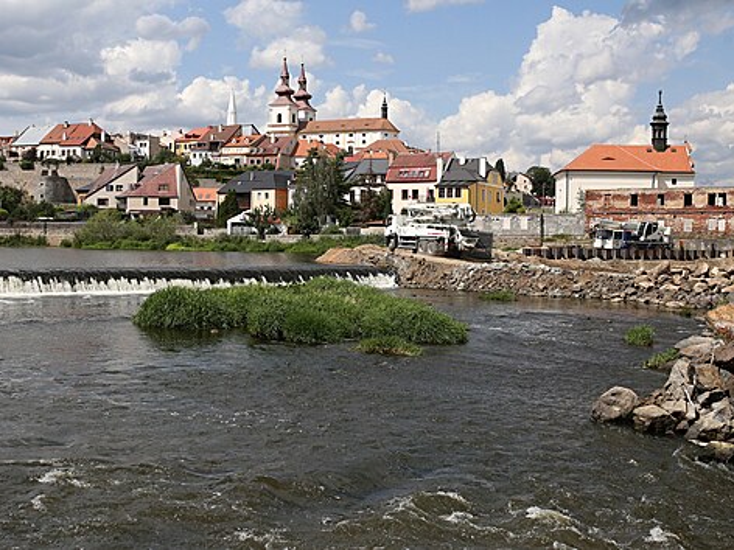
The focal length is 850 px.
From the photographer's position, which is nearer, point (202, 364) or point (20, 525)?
point (20, 525)

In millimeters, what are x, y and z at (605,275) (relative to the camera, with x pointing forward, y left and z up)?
(44094, -12408, -41)

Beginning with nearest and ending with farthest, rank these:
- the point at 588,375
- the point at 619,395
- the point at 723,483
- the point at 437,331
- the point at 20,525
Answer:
the point at 20,525, the point at 723,483, the point at 619,395, the point at 588,375, the point at 437,331

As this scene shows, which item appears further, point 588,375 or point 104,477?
point 588,375

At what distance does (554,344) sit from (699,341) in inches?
174

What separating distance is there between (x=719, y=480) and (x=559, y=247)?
42757 mm

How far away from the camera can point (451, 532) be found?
11.0m

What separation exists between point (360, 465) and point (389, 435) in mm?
1862

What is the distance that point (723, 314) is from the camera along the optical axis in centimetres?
3104

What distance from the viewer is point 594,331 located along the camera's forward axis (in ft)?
98.2

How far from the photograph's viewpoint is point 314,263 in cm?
6190

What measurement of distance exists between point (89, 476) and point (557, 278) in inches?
1400

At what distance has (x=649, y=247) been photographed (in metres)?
53.0

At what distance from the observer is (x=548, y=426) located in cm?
1619

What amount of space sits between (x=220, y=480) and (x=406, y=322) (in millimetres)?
14396

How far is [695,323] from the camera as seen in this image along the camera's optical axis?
32.9 m

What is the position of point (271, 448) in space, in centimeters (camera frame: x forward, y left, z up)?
(1440, 161, -293)

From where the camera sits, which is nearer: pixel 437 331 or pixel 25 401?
pixel 25 401

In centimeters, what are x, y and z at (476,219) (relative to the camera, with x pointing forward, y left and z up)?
(7295, -941, 474)

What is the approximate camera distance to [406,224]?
5856cm

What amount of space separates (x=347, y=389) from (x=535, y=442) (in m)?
5.21

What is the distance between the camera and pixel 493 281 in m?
46.4

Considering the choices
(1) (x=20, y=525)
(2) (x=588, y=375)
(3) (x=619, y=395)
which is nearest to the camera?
(1) (x=20, y=525)
